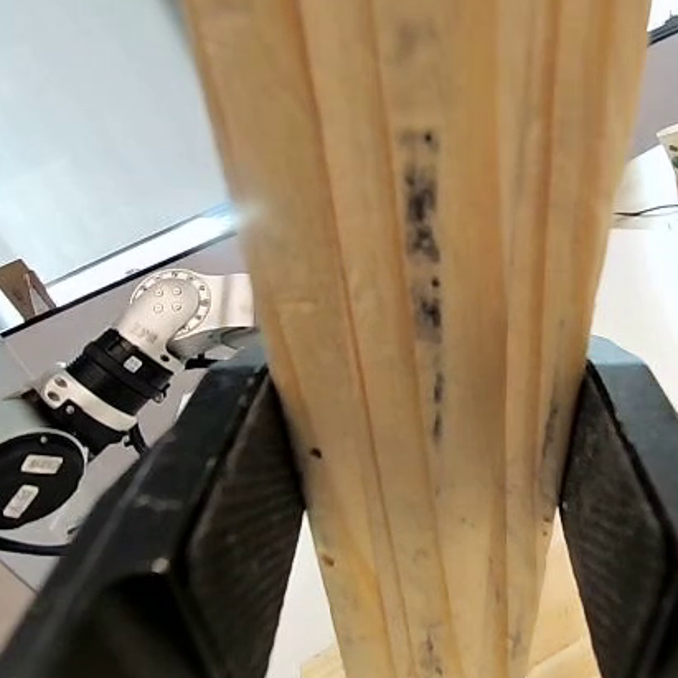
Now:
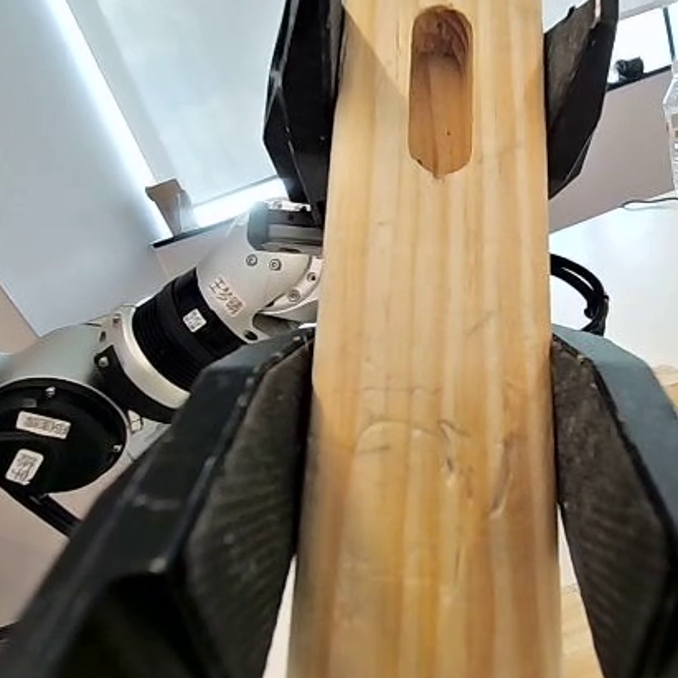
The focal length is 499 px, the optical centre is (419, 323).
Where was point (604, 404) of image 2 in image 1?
on the gripper
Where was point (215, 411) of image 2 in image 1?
on the gripper
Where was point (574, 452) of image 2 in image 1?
on the gripper
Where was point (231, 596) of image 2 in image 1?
on the gripper
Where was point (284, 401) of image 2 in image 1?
on the gripper
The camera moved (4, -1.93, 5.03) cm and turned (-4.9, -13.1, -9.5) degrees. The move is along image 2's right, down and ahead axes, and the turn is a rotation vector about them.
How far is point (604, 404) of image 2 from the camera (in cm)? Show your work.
Match in image 1: it moves with the camera, so can't triangulate
Depth: about 6.5 cm
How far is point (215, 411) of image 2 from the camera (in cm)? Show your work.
Match in image 1: it moves with the camera, so can't triangulate
Depth: about 6.4 cm
